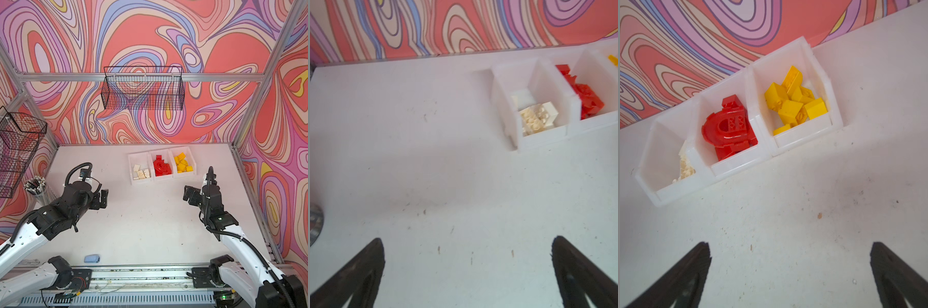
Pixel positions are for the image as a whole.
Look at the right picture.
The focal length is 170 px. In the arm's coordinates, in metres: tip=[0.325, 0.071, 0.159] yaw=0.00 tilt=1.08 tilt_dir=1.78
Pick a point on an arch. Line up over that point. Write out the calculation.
Arch: pixel (725, 131)
Spot straight below the gripper: (830, 263)
Gap right in the picture ≈ -0.157 m
Gap up in the picture ≈ 0.200 m
Picture right, in the arm's axes = (cos(yaw), sin(yaw)) = (cos(0.00), sin(0.00)) = (1.000, 0.000)
Picture up, in the arm's axes = (-sin(yaw), cos(yaw)) = (0.000, 1.000)
Move = gap right · picture right + gap up · picture up = -0.157 · (1.000, 0.000) + 0.200 · (0.000, 1.000) = (-0.157, 0.200) m
Target = tip + move = (0.325, 0.071) + (-0.157, 0.200) = (0.168, 0.271) m
Distance to move = √((-0.157)² + 0.200²) = 0.254 m
Lined up before moving (within 0.02 m)? 0.254 ≥ 0.02, so no
